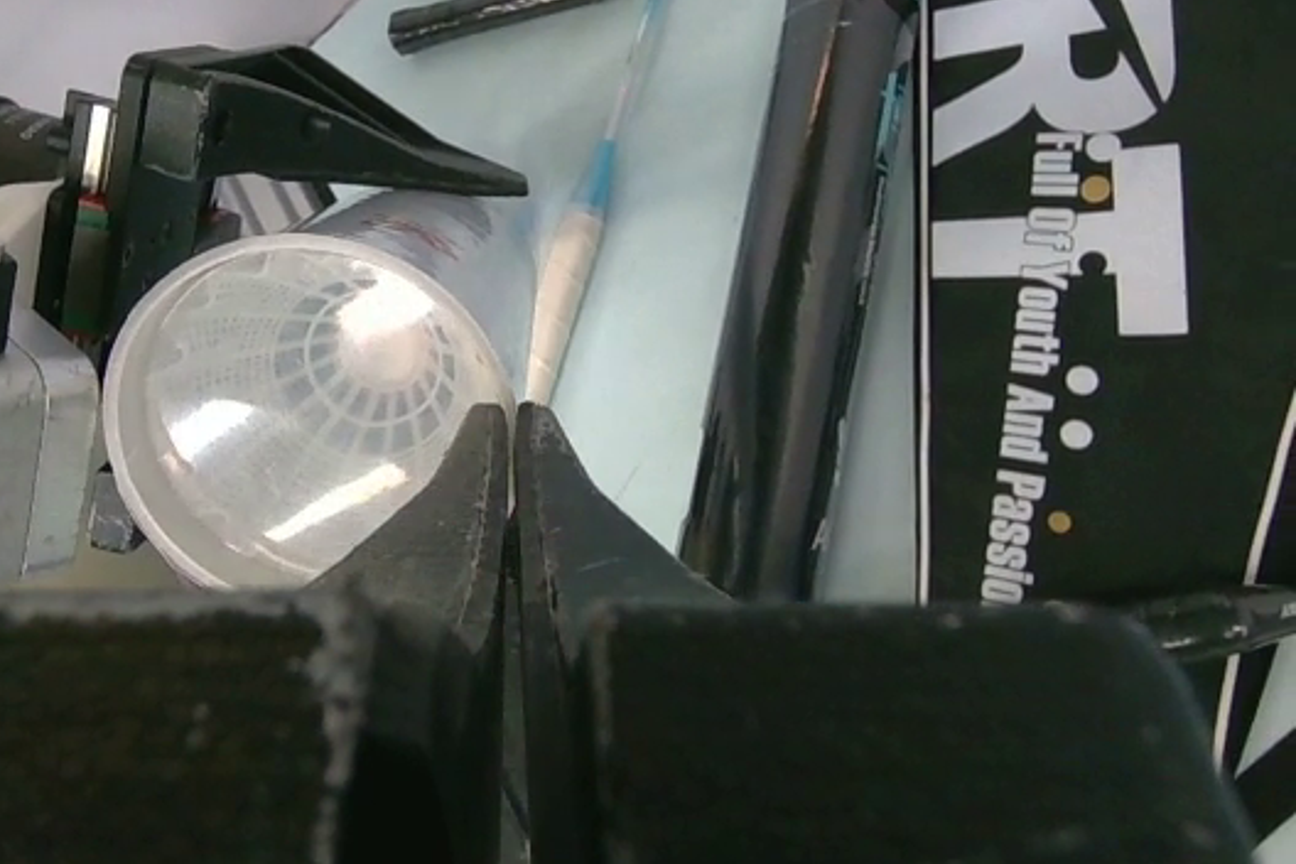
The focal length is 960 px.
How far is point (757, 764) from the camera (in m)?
0.031
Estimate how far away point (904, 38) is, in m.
0.466
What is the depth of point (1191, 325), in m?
0.402
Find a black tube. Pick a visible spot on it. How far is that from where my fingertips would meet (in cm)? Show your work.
Where the fingertips would meet: pixel (513, 423), depth ≈ 14.9 cm
Black tube: pixel (830, 131), depth ≈ 45.6 cm
Forward = object depth - fingertip depth = 45.6 - 14.9 = 30.7 cm
Right of the fingertips ≈ 14.8 cm
Down from the fingertips ≈ -10.4 cm
Straight-line distance = √(forward² + right² + down²) = √(30.7² + 14.8² + (-10.4)²) = 35.6 cm
